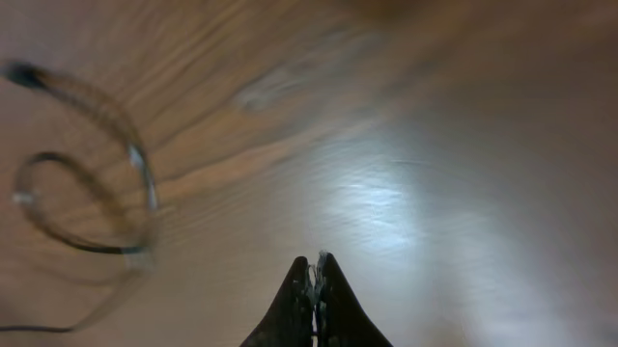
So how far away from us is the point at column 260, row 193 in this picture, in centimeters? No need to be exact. 21 cm or so.
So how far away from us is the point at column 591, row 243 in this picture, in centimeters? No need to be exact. 17 cm or so.
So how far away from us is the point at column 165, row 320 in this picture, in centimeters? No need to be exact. 32 cm or so.
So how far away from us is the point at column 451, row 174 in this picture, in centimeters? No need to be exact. 17 cm or so.
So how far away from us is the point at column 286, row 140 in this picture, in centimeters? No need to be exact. 18 cm or so.
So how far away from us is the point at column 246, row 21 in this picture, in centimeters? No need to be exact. 16 cm or so.
